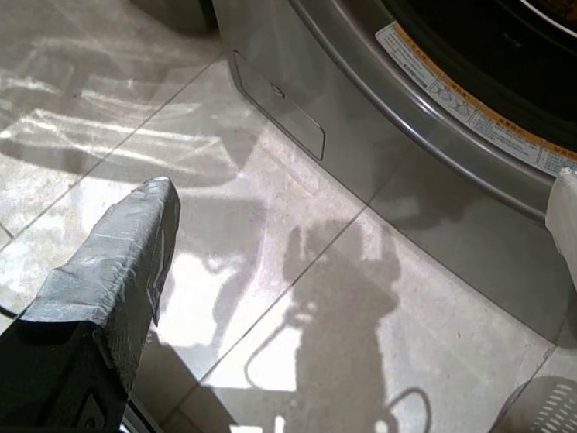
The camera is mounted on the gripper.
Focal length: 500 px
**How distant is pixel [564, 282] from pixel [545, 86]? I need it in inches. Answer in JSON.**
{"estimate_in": 8.6}

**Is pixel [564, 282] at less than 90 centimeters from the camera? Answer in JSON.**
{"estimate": true}

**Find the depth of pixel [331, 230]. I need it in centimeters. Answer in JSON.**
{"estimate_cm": 74.6}

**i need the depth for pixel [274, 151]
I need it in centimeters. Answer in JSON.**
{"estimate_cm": 77.7}

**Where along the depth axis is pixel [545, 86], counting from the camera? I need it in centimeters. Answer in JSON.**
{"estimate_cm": 38.2}

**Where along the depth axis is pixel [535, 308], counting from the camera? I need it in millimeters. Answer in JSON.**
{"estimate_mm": 612}

